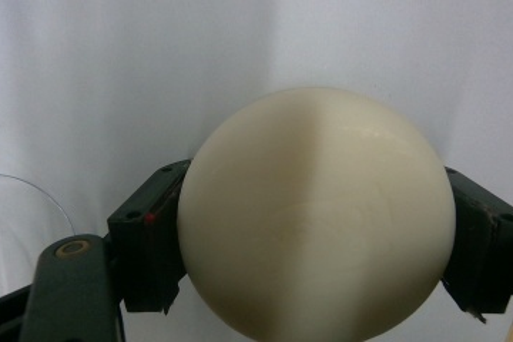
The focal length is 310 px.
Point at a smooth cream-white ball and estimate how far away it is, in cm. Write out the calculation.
Location: (318, 218)
Endpoints: (178, 215), (453, 215)
Size in pixels = 453 − 178 = 275 px
Actual size ≈ 6.3 cm
Depth = focal length × actual size ÷ size in pixels = 310 × 6.3 ÷ 275 = 7.1 cm
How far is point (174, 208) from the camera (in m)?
0.08
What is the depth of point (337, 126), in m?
0.07
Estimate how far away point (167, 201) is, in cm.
7.5
